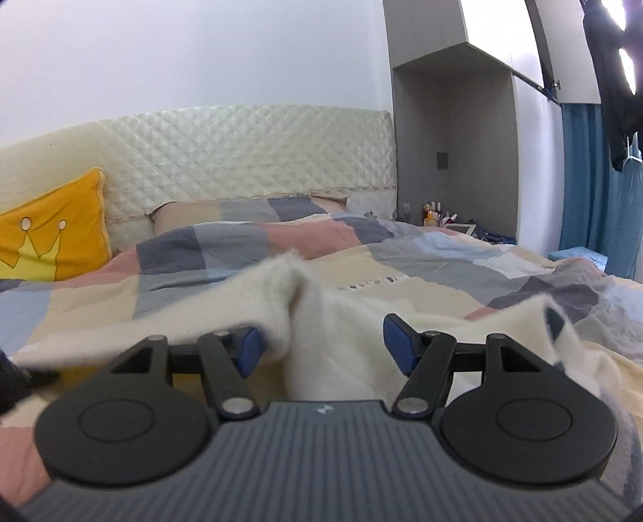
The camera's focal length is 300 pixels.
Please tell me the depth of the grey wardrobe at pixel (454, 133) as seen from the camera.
~1398 mm

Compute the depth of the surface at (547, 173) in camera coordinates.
~1250 mm

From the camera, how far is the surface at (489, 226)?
~1306 mm

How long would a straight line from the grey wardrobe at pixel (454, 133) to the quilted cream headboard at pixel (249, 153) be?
~1061 mm

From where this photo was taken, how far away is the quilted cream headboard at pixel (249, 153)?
~1008 mm

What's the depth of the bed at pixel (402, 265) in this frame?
~688 mm

